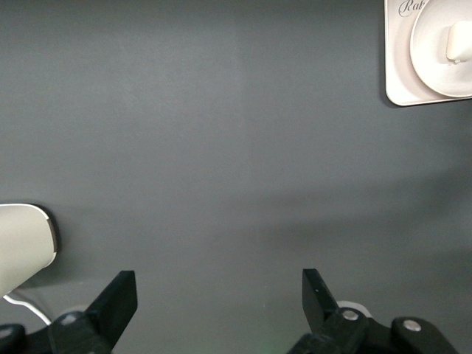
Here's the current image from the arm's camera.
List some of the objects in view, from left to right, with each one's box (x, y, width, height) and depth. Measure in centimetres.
- white rectangular tray: [385, 0, 74, 106]; 53.5 cm
- white round plate: [410, 0, 62, 97]; 52.2 cm

